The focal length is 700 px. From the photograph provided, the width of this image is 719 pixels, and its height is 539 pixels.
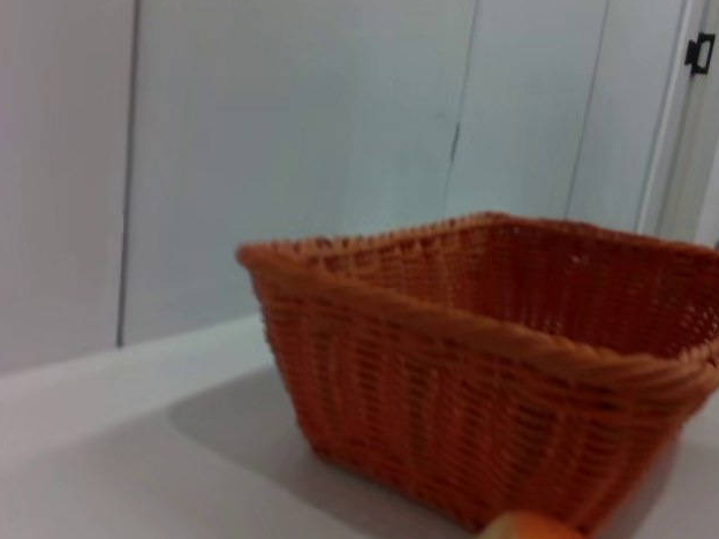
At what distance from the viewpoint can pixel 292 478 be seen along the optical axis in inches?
15.55

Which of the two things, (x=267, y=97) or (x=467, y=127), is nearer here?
(x=267, y=97)

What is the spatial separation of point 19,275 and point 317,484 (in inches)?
8.85

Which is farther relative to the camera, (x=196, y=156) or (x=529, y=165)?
(x=529, y=165)

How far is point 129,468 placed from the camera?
1.273 ft

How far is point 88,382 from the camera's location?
474 mm

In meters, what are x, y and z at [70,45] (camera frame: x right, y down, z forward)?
(-0.172, -0.134, 0.421)

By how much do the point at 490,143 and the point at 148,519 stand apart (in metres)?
0.60

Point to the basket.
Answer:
(478, 373)

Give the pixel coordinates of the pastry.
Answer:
[530,532]

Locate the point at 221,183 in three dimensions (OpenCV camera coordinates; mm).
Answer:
(-104, -65, 529)

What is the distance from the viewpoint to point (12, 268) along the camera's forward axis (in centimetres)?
43.3

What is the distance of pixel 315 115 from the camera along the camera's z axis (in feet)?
1.91

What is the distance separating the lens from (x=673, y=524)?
39.8cm

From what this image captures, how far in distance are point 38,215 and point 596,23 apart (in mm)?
778

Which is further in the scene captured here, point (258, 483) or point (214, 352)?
point (214, 352)

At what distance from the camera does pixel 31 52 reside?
0.41 metres

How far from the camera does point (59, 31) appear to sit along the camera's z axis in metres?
0.41

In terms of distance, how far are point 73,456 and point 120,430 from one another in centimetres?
3.6
